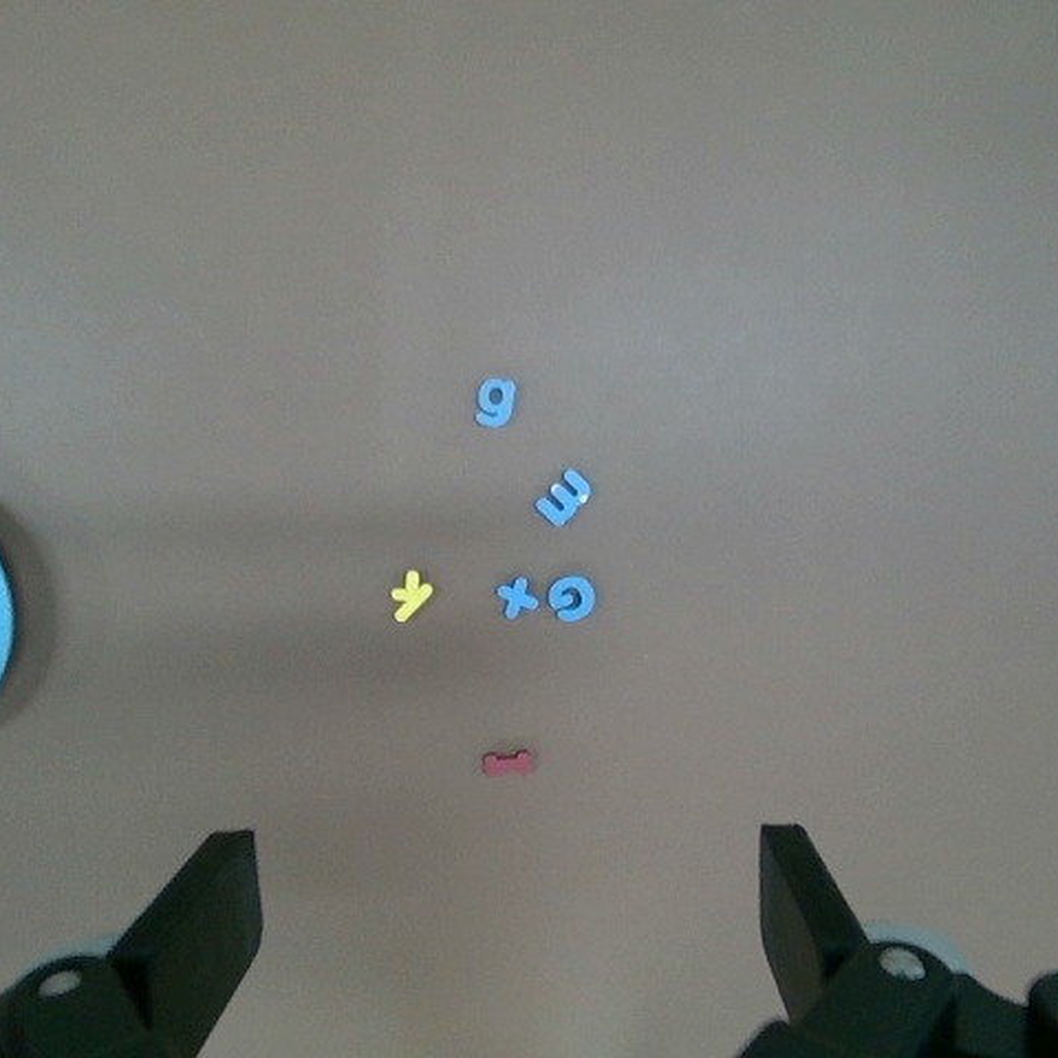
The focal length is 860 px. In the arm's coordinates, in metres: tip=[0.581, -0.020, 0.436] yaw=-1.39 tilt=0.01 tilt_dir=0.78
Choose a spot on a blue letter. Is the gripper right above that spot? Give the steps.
Blue letter: pixel (571, 494)
Where the gripper would land: (545, 548)
Offset right in the image ≈ 0.018 m
Offset up in the image ≈ 0.037 m
Image right, in the arm's axes = (cos(yaw), sin(yaw)) = (cos(-1.39), sin(-1.39)) = (0.180, -0.984)
Image up, in the arm's axes = (-sin(yaw), cos(yaw)) = (0.984, 0.180)
Move = offset right × image right + offset up × image up = 0.018 × (0.180, -0.984) + 0.037 × (0.984, 0.180) = (0.040, -0.011) m
Goal = tip + move = (0.581, -0.020) + (0.040, -0.011) = (0.621, -0.031) m
Length of the move = √(0.040² + (-0.011)²) = 0.041 m
Lined up (within 0.02 m)? 0.041 ≥ 0.02, so no
